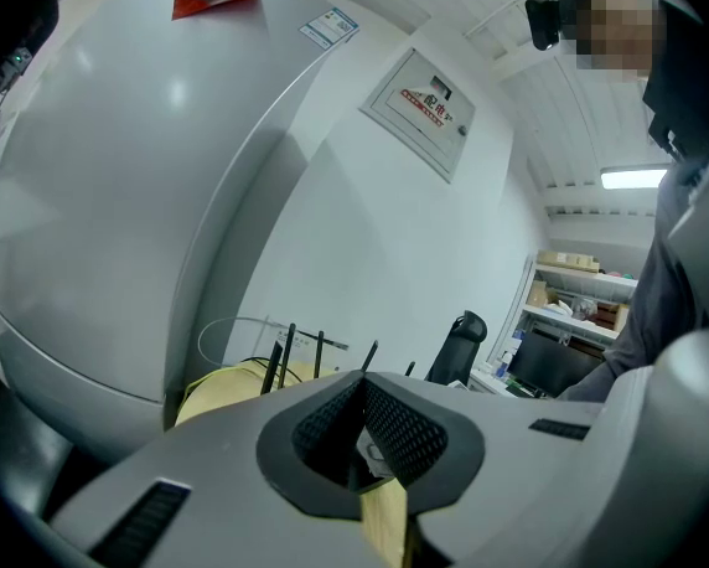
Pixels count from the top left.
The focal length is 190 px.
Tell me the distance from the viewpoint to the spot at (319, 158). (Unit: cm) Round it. 53 cm
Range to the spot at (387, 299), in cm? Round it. 71 cm
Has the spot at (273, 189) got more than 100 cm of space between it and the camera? No
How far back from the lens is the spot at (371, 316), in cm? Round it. 71 cm
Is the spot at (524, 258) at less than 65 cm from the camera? No
